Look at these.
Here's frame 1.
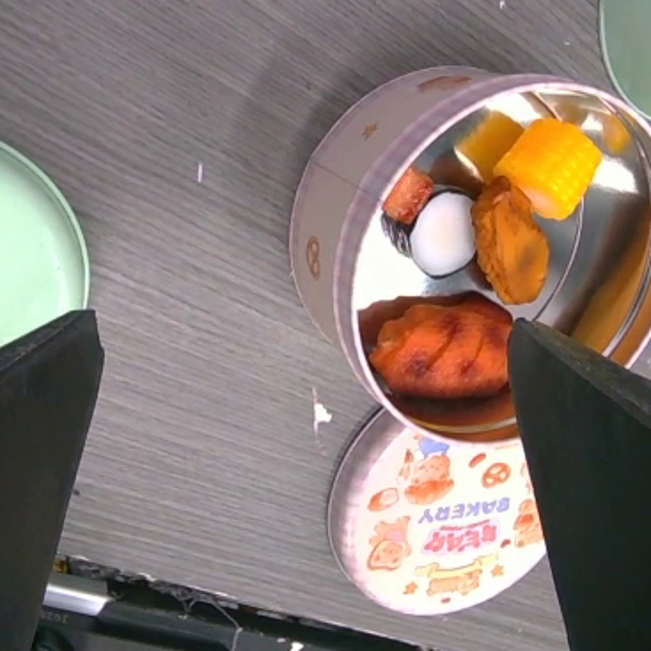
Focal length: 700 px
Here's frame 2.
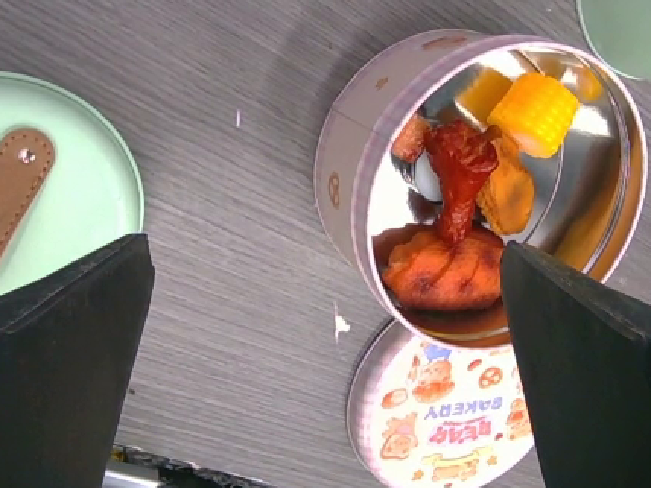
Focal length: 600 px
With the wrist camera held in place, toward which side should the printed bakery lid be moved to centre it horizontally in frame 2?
left
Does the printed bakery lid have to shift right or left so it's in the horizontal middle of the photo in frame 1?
left
